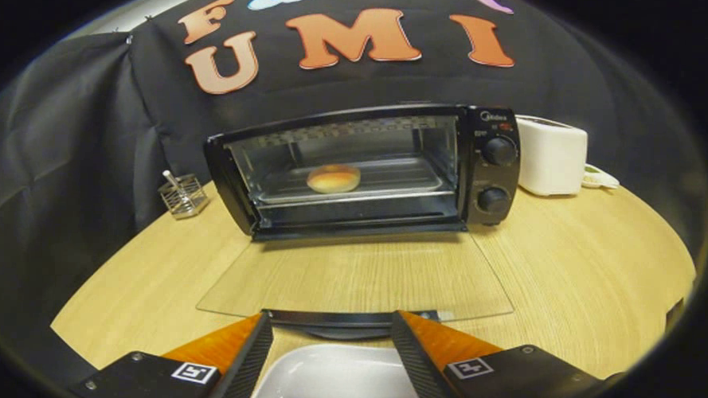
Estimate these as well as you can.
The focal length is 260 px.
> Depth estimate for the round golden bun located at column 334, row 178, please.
35.1 centimetres
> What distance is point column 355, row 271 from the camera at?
30.9 centimetres
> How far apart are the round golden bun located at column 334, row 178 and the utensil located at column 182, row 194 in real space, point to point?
47.3 centimetres
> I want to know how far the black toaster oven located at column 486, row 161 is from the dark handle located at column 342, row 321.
24.8 centimetres
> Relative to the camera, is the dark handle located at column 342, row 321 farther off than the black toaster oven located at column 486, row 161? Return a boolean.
False
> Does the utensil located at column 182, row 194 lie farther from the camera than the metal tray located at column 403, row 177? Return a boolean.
True
